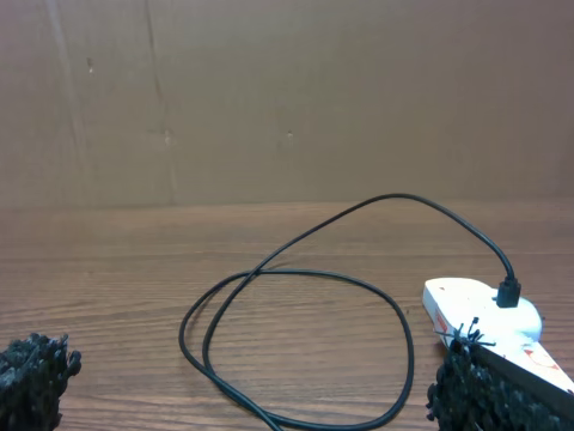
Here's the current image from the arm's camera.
Say whether pixel 113,40 sits closer to the lens than pixel 36,295 does.
A) Yes B) No
B
From the camera's point of view, is pixel 566,85 more than 30cm away?
A) Yes B) No
A
Say the depth of pixel 484,91.
A) 92.6cm B) 149.2cm C) 57.5cm D) 35.7cm
C
Not the pixel distance, the real one: how far is pixel 484,91 from pixel 79,129?
A) 19.3cm B) 28.3cm C) 61.3cm D) 41.7cm
C
Depth of pixel 389,67 from the viewer?
A) 55.9cm B) 29.0cm
A
Estimate the distance from the camera to pixel 532,174.
A) 43.6cm B) 62.9cm C) 130.5cm D) 90.6cm
B
Depth estimate for pixel 79,129, please.
A) 59.0cm B) 32.9cm
A
